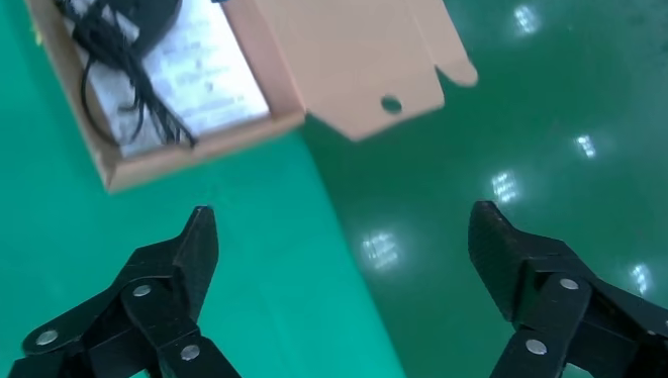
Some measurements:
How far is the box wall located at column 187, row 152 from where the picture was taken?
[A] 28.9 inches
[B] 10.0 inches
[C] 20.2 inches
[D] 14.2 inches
[D] 14.2 inches
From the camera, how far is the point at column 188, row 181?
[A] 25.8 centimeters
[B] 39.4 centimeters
[B] 39.4 centimeters
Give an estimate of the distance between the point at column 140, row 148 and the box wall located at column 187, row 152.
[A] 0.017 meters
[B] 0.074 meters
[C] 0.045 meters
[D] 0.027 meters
[C] 0.045 meters
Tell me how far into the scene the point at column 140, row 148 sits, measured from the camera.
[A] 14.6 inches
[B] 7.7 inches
[A] 14.6 inches
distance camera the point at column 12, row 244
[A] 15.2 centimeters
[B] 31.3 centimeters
[B] 31.3 centimeters
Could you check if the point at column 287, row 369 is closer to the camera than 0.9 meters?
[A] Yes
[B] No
[A] Yes
